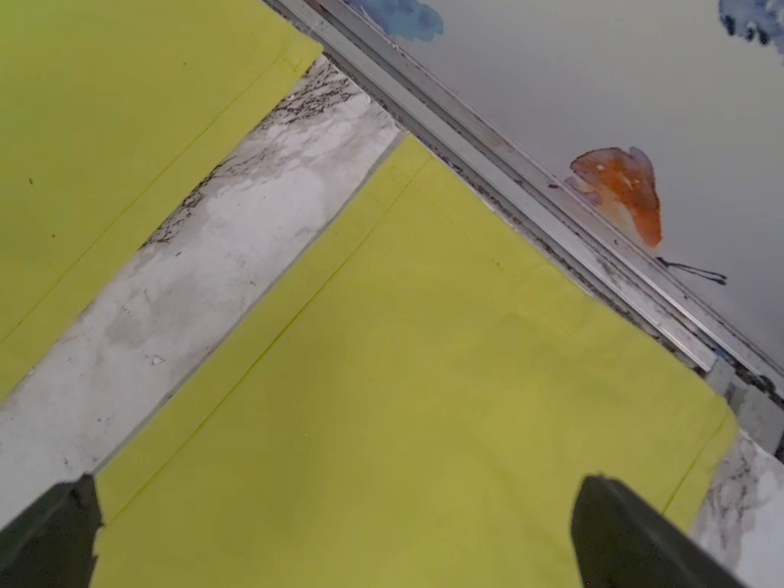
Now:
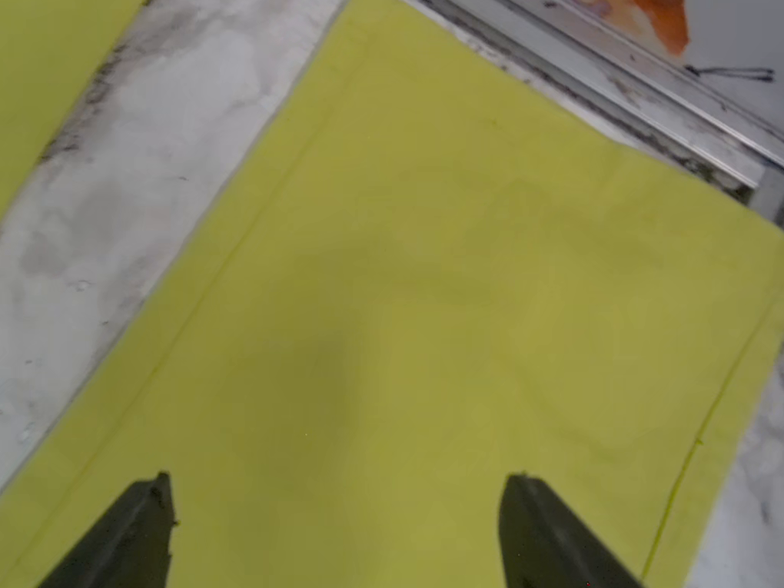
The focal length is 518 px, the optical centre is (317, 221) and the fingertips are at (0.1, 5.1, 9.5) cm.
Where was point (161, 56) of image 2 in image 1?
[247, 179]
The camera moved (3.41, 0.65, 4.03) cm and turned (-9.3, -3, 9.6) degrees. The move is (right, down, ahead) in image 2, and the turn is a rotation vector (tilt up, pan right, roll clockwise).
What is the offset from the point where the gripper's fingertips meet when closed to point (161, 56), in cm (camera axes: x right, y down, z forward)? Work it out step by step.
In image 1: (247, 179)
Lens distortion: small
With the camera's turn undone = (247, 179) rotated by (9.3, 3, -9.6) degrees = (260, 104)
Shift in x = 260 - 161 = 99 px
Pixels from centre = 260 - 317 = -57 px
Depth = (focal length × move right - pixels from centre × move ahead) / shift = (518 × 3.41 - (-57) × 4.03) / 99 = (1766.38 - (-229.71)) / 99 = 1996.09 / 99 = 20.2 cm
Right of the camera ≈ -6.1 cm
Down from the camera ≈ -6.0 cm
From the fingertips = (right, down, depth) - fingertips = (-6.1, -6.0, 20.2) - (0.1, 5.1, 9.5) = (-6.2, -11.1, 10.7) cm
Between the fingers? no
